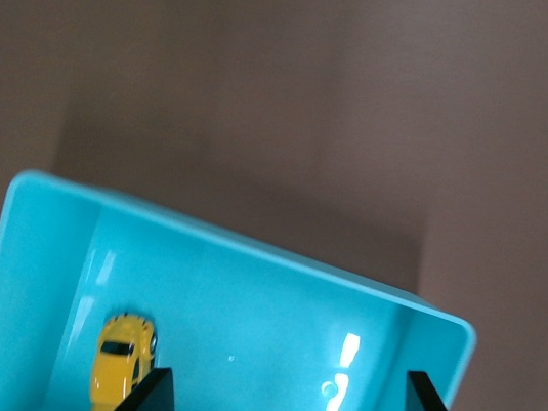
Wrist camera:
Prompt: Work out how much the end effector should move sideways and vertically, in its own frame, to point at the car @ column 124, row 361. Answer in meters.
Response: Shift 0.15 meters to the left and 0.06 meters down.

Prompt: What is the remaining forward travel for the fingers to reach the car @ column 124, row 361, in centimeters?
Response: Roughly 15 centimeters ahead of the tips.

